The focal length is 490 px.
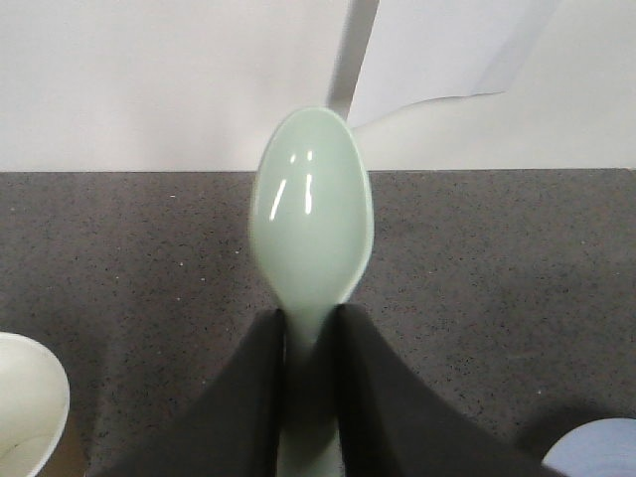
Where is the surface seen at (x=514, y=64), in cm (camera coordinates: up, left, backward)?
(14.2, -19.0, -46.3)

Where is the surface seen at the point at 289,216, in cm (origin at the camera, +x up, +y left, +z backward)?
(0.0, 0.5, -12.2)

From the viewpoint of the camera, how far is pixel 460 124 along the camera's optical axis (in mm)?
518

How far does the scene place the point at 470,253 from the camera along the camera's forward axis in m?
0.49

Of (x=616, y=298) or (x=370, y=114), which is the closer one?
(x=370, y=114)

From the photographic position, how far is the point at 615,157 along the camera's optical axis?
60.4 centimetres

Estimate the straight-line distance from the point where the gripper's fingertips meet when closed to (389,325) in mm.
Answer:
321

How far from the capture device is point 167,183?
0.48m

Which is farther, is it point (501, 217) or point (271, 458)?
point (501, 217)

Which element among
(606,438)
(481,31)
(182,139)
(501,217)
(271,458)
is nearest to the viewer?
(271,458)

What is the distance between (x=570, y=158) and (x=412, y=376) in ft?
1.94

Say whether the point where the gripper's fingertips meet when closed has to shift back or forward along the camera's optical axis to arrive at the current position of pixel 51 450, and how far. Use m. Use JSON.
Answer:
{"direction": "forward", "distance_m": 0.098}

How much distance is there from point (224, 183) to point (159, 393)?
215 mm

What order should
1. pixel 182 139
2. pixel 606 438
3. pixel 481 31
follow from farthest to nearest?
pixel 182 139 → pixel 481 31 → pixel 606 438

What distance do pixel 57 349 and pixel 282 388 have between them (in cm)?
33.0

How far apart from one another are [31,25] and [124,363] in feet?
0.86

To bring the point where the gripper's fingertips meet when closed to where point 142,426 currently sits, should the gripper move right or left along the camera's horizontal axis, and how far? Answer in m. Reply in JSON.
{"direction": "left", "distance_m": 0.119}

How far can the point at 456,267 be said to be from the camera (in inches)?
18.93

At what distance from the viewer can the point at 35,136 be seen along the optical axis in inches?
17.25

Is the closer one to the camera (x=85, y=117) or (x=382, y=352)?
(x=382, y=352)

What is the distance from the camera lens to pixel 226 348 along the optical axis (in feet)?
1.28

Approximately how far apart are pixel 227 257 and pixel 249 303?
51mm

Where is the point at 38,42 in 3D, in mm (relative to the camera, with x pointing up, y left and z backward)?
(132, 209, -375)

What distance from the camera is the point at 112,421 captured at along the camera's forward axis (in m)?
0.34

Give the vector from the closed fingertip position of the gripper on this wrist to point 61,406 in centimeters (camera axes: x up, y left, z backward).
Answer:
(-6.2, 12.1, -11.5)

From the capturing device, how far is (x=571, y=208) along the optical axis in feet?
1.85

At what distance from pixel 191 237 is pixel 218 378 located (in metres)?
0.38
